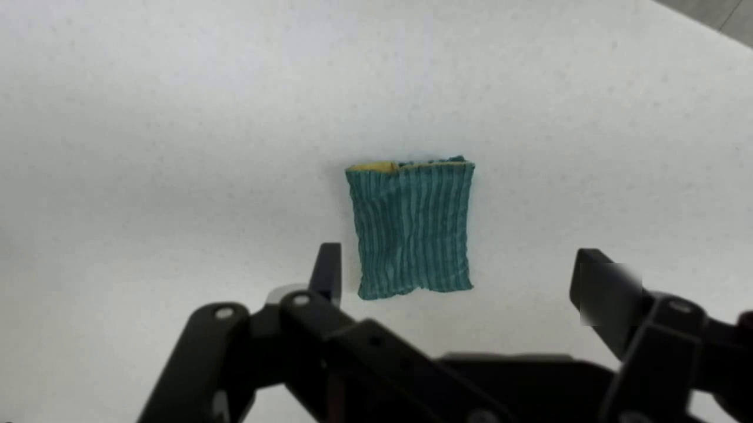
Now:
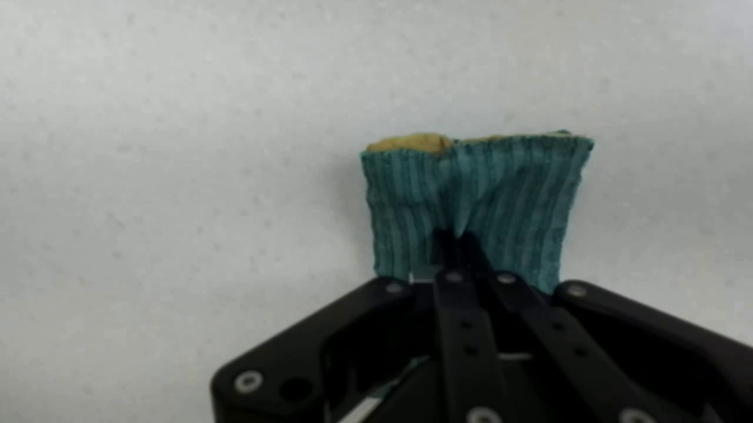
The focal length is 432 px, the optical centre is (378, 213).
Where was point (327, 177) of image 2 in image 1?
[196, 136]
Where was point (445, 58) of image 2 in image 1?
[263, 76]
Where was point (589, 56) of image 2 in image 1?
[345, 89]
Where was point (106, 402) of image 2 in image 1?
[70, 248]
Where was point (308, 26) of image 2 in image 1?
[181, 43]
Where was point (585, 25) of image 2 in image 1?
[343, 70]
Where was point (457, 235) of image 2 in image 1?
moved
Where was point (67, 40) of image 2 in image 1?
[27, 25]
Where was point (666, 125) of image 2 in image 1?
[386, 135]
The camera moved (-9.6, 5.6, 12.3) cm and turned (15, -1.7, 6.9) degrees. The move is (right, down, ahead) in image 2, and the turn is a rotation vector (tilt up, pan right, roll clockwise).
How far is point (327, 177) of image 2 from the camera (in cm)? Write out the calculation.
Same point in image 1: (196, 136)
Lens distortion: small
Without the rotation = (196, 136) rotated by (-15, 1.7, -6.9) degrees = (211, 271)
Parallax in x = 211 - 327 = -116 px
Pixels from centre = 211 - 378 = -167 px
Depth = (focal length · move right - pixels from centre · move ahead) / parallax = (432 · (-9.6) - (-167) · 12.3) / (-116) = (-4147.2 - (-2054.1)) / (-116) = -2093.1 / (-116) = 18.0 cm
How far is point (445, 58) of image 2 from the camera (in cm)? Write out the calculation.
Same point in image 1: (263, 76)
Lens distortion: small
Without the rotation = (263, 76) rotated by (-15, 1.7, -6.9) degrees = (273, 207)
Parallax in x = 273 - 445 = -172 px
Pixels from centre = 273 - 378 = -105 px
Depth = (focal length · move right - pixels from centre · move ahead) / parallax = (432 · (-9.6) - (-105) · 12.3) / (-172) = (-4147.2 - (-1291.5)) / (-172) = -2855.7 / (-172) = 16.6 cm
